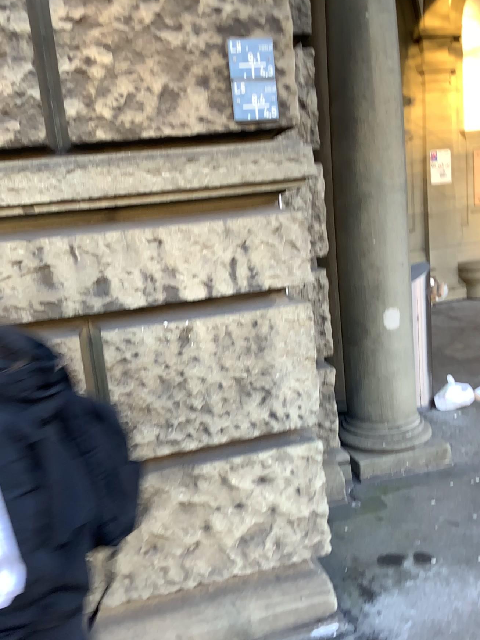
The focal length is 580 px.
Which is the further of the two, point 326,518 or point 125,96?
point 326,518

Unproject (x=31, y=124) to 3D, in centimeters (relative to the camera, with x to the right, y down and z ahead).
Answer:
(-60, -57, 169)

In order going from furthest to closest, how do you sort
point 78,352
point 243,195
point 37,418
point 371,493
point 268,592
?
1. point 371,493
2. point 268,592
3. point 243,195
4. point 78,352
5. point 37,418

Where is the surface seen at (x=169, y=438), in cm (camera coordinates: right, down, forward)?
(-23, 39, 195)

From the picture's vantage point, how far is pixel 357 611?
2.24 meters

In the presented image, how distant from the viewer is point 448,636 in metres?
2.06

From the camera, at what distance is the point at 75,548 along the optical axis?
106 centimetres

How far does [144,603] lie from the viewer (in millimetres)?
2031

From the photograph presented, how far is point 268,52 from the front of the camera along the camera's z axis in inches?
71.0

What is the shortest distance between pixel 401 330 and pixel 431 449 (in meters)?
0.73

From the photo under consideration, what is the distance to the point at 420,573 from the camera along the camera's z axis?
95.7 inches

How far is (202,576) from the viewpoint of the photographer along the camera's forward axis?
2089 millimetres

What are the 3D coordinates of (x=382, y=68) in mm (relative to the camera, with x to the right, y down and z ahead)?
(739, -1308, 3039)

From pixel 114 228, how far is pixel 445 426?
9.53 feet

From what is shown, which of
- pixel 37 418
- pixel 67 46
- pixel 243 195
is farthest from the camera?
pixel 243 195

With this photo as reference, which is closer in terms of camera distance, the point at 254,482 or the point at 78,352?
the point at 78,352

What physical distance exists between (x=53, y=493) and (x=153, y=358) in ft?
2.86

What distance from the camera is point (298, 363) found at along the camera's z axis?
2024 millimetres

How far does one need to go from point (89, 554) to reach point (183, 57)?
1417 millimetres

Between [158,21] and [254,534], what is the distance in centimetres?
171

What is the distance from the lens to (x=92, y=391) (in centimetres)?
133

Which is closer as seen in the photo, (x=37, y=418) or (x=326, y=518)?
(x=37, y=418)

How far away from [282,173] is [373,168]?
1449 millimetres
